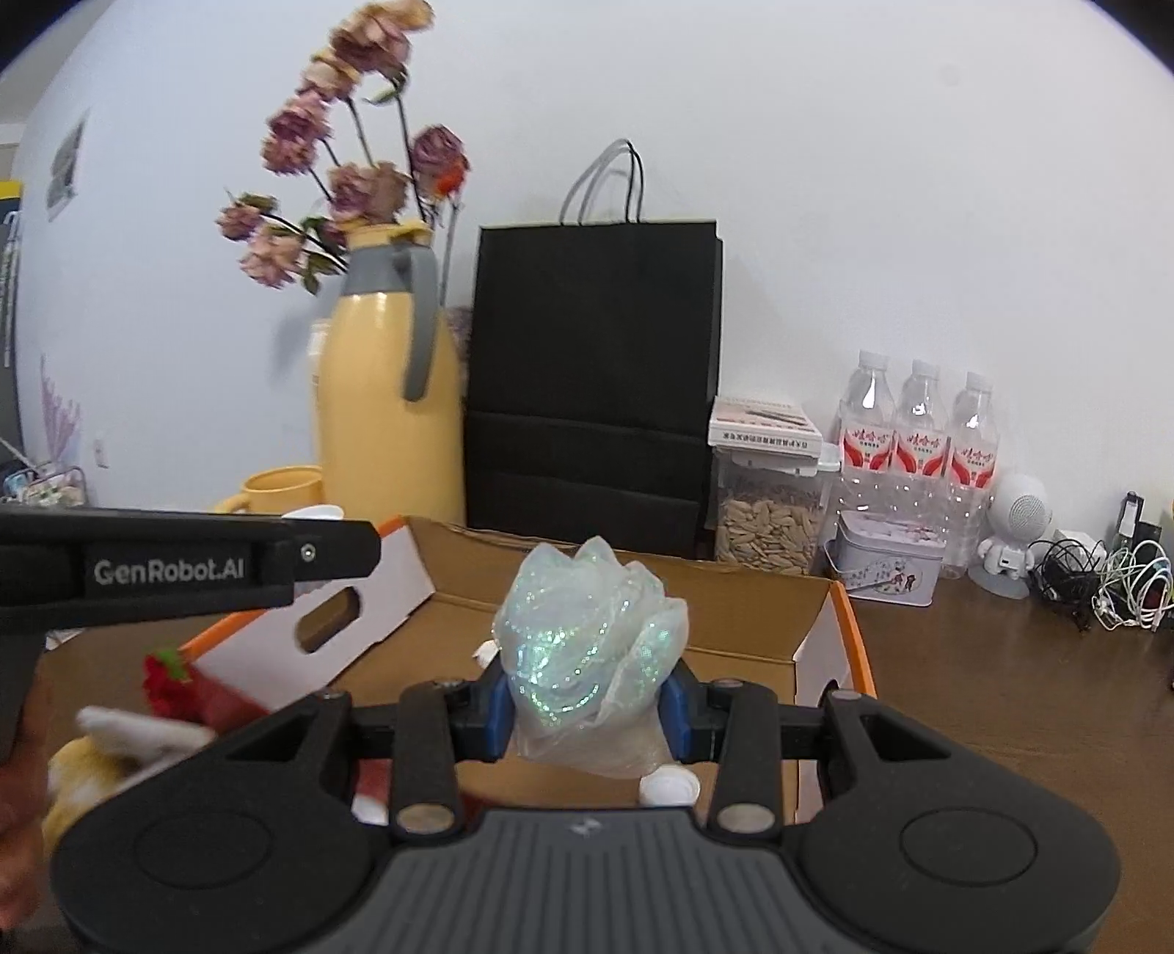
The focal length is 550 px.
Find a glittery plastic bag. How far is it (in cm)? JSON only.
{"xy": [588, 634], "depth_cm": 11.7}
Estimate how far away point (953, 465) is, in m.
0.469
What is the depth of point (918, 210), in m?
0.432
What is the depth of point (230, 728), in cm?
21.8
